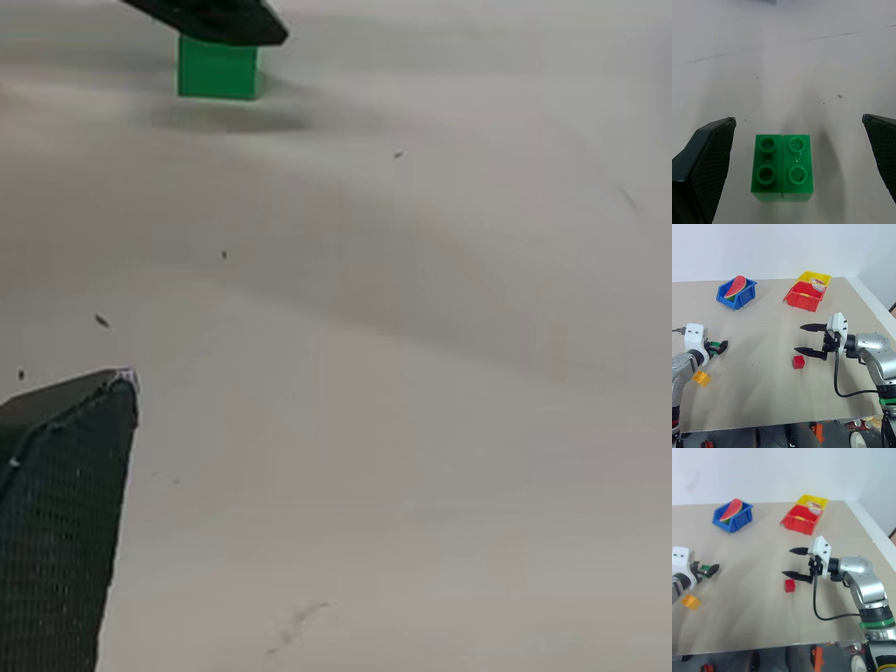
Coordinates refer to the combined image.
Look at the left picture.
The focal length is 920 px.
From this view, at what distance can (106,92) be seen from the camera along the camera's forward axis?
351 mm

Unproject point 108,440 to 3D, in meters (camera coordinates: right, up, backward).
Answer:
(-0.023, -0.011, -0.095)

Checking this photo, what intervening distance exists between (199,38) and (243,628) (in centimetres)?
21.5

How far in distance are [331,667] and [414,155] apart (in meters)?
0.21

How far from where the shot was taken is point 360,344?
0.26 metres

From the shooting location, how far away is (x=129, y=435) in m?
0.10

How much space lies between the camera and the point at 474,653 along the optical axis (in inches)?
7.72

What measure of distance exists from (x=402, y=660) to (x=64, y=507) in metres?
0.13

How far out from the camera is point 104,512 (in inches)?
3.65

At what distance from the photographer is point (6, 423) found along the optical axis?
0.08m

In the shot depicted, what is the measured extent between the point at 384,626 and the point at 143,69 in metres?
0.25

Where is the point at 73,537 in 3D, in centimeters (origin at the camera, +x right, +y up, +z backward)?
(-2.3, -1.8, -8.3)

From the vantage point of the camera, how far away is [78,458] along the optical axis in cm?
8.5

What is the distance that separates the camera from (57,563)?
0.08 m

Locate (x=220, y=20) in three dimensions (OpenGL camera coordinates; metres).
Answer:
(-0.041, 0.111, -0.321)

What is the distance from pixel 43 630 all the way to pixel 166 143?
274 mm

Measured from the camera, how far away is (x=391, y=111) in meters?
0.37
